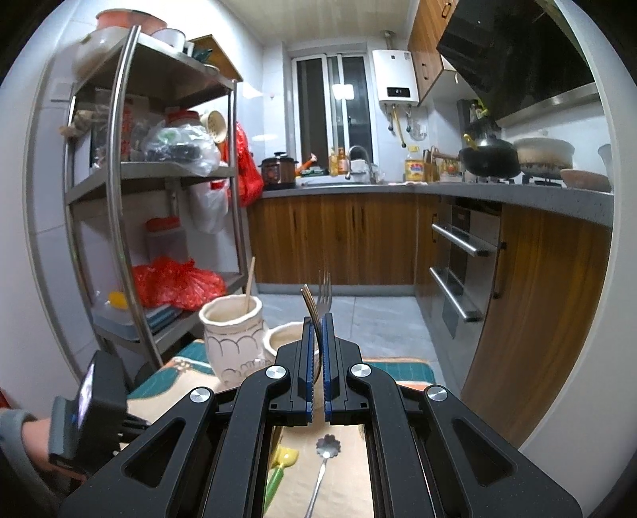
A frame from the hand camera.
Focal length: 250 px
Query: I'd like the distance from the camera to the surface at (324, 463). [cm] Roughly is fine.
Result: 20 cm, roughly.
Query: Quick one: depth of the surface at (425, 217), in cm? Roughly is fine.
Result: It's roughly 132 cm from the lens.
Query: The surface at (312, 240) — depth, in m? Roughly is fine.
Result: Its depth is about 1.71 m.
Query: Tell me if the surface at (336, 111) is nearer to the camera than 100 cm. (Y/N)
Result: N
